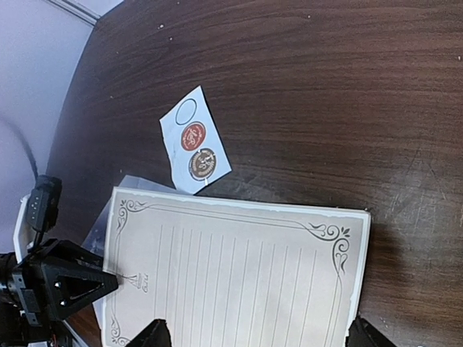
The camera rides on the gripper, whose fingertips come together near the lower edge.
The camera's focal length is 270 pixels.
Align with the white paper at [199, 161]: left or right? left
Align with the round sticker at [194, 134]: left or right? left
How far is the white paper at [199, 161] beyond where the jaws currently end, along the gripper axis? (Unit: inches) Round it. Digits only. 8
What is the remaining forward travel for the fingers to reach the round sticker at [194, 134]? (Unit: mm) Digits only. 212
